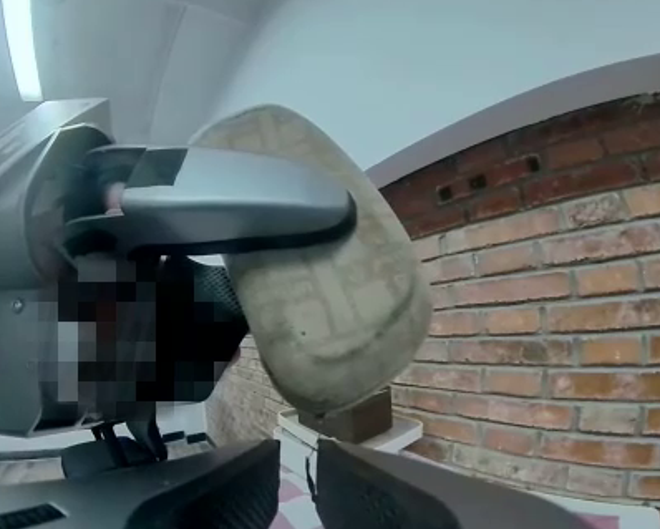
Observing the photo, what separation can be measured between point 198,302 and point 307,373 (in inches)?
2.77

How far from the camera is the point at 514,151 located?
1.475ft

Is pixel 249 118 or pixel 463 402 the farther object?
pixel 463 402

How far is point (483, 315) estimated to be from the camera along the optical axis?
1.510ft

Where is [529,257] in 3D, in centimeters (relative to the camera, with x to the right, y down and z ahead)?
(37.1, -2.8, 41.3)

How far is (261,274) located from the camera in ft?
0.327

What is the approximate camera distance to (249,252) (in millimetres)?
103

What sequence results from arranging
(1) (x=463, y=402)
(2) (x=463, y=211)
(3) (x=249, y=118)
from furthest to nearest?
(2) (x=463, y=211) > (1) (x=463, y=402) > (3) (x=249, y=118)

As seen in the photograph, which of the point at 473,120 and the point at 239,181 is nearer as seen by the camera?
the point at 239,181

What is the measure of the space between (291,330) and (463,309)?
50.3 cm

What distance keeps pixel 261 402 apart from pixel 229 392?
50.1cm

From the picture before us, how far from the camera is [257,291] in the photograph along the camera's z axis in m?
0.098

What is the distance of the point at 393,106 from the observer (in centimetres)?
50.6

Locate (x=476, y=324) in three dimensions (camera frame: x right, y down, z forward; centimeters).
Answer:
(30.1, 11.0, 46.7)

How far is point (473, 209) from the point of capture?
0.508 m

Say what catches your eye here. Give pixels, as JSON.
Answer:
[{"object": "thin dark strand", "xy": [309, 480]}]

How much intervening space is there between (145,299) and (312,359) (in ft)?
0.282

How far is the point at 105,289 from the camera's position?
89 millimetres
